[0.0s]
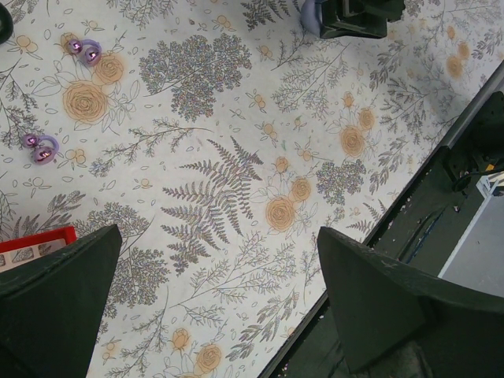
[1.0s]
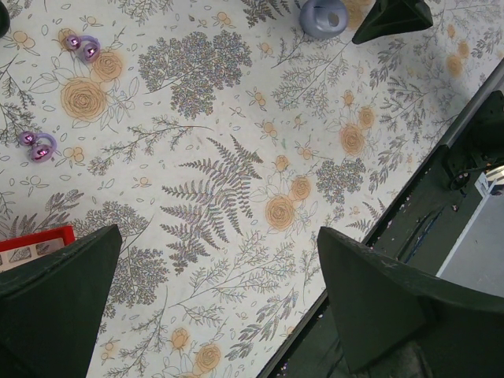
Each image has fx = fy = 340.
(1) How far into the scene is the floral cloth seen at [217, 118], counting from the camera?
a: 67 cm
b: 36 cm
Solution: b
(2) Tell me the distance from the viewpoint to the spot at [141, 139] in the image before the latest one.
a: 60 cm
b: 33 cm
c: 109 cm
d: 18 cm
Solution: b
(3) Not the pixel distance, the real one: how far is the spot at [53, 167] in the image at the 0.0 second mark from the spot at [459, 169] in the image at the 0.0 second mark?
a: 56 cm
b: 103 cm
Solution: a
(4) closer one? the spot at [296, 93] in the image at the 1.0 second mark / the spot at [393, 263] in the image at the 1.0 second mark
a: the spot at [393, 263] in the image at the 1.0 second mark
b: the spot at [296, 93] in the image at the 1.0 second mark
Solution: a
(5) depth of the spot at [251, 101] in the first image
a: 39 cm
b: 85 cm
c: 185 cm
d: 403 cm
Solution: a
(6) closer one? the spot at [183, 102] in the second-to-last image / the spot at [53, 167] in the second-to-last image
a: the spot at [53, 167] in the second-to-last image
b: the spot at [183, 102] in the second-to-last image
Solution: a
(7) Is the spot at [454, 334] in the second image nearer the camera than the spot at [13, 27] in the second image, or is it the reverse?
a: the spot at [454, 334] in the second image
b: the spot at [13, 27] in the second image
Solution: a
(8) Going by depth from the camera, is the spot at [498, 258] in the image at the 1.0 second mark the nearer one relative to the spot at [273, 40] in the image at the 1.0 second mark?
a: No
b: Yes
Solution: a
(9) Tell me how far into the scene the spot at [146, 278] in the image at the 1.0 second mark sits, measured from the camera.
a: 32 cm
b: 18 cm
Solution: a
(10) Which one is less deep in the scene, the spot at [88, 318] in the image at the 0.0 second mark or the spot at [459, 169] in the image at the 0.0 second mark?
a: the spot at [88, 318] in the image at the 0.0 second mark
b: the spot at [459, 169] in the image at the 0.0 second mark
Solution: a
